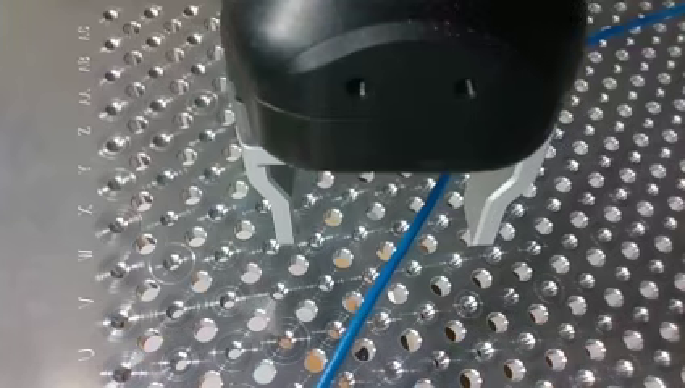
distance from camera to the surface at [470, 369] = 20.3 cm
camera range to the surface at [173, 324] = 19.2 cm
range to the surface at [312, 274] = 21.0 cm
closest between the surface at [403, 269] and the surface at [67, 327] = the surface at [67, 327]
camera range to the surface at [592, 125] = 27.2 cm
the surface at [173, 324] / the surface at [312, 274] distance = 5.8 cm
